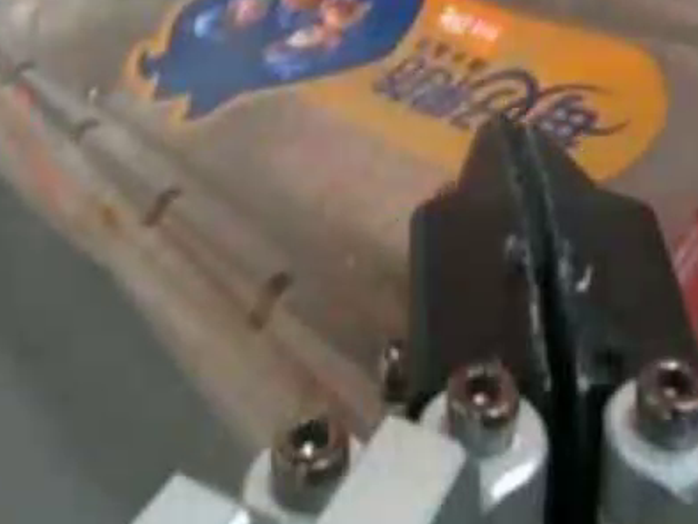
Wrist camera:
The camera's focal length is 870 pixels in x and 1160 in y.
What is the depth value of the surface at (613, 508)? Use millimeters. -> 94 mm
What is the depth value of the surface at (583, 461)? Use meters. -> 0.100 m
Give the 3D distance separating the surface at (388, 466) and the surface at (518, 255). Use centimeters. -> 3.9 cm
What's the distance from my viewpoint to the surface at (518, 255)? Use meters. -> 0.115 m
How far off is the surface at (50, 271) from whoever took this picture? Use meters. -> 0.221 m
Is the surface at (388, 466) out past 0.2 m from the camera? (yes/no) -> no
